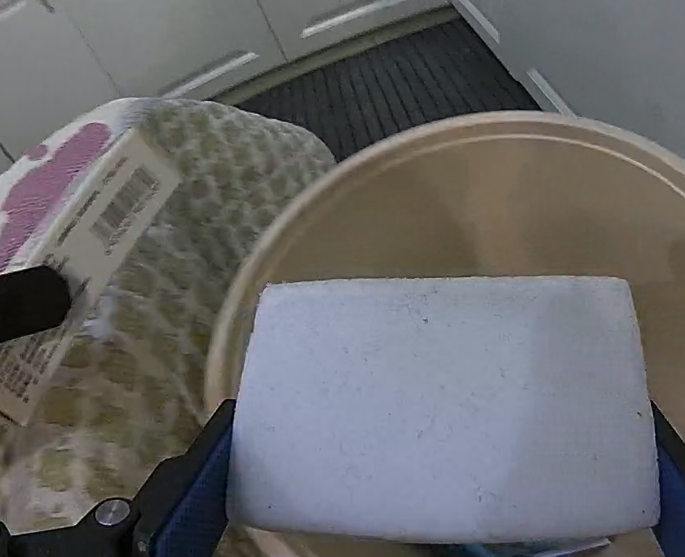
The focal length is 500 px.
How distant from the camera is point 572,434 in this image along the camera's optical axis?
0.086 meters

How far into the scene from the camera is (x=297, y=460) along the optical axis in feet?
0.318

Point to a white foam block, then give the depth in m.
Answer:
[447,404], 0.096 m

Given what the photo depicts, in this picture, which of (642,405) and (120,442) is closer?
(642,405)

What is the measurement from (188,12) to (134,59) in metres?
0.201

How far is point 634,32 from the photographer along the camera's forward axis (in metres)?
0.403

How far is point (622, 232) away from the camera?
0.864 feet

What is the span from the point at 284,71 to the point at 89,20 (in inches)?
22.44

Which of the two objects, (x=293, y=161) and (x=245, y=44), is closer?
(x=293, y=161)

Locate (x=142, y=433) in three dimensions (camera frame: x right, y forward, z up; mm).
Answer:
(-84, 190, -63)

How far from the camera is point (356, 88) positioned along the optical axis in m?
1.171

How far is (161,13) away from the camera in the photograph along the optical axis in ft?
3.636

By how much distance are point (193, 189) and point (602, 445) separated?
36.0 centimetres

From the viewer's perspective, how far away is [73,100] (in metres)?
1.243

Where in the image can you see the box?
(76,257)

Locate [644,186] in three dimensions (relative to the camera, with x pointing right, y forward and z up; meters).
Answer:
(0.157, 0.228, 0.049)

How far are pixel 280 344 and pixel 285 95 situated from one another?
50.25 inches

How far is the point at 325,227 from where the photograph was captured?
29.5 centimetres

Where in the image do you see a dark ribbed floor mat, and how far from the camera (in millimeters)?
(394, 86), 1120 millimeters

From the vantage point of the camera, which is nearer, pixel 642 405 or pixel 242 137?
pixel 642 405
